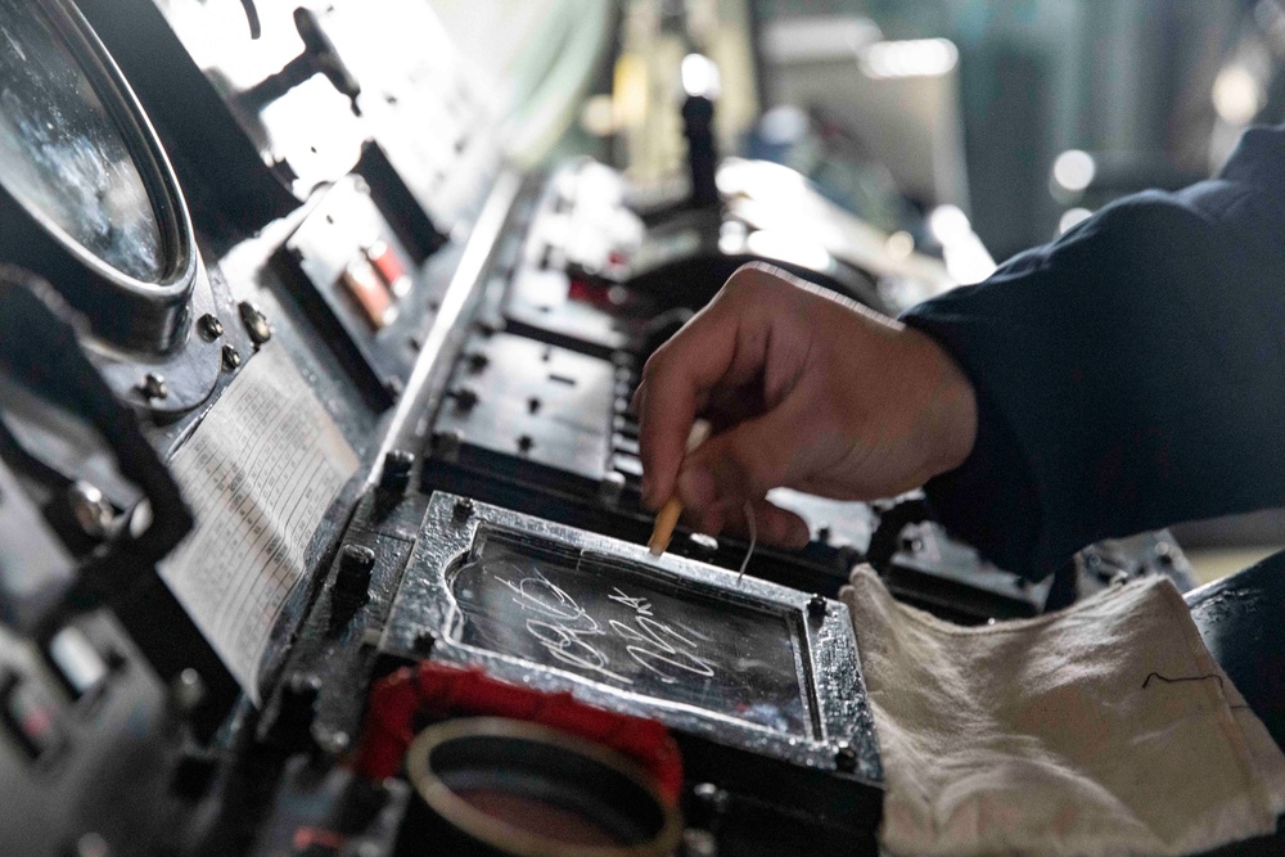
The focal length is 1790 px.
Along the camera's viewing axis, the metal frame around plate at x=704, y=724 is 54.6 cm out.
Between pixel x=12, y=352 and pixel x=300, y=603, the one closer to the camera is pixel x=12, y=352.
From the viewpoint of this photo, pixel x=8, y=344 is 49.9 cm away.
